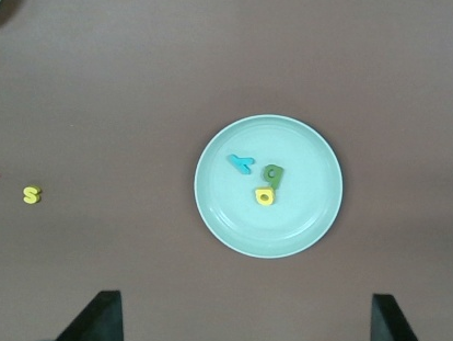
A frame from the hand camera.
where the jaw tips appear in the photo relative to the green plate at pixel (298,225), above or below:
below
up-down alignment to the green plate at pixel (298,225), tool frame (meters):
down: 0.096
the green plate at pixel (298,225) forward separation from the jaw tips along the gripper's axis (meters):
0.420
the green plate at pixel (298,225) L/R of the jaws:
right
